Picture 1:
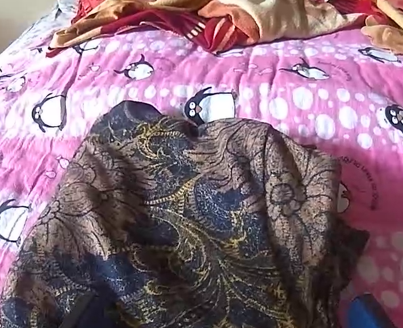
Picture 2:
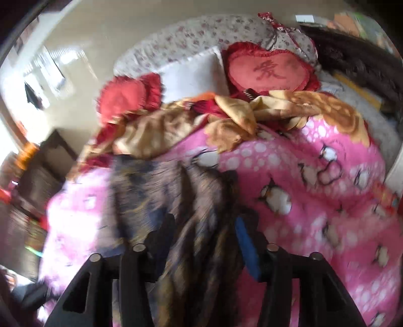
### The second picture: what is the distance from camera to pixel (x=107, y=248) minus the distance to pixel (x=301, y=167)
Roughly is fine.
-2 in

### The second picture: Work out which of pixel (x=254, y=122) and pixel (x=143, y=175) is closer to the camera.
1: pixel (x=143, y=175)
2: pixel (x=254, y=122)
1: pixel (x=143, y=175)

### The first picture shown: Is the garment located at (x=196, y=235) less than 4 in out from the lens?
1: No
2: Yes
1: No

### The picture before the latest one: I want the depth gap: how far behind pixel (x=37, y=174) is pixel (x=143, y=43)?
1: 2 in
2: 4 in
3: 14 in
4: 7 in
2: 4 in

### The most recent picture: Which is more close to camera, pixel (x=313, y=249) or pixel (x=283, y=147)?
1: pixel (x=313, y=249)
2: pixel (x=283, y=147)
1: pixel (x=313, y=249)

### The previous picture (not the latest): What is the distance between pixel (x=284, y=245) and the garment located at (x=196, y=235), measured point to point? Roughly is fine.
2 in

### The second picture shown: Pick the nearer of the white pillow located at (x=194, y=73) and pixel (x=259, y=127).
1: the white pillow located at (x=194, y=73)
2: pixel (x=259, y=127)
2: pixel (x=259, y=127)

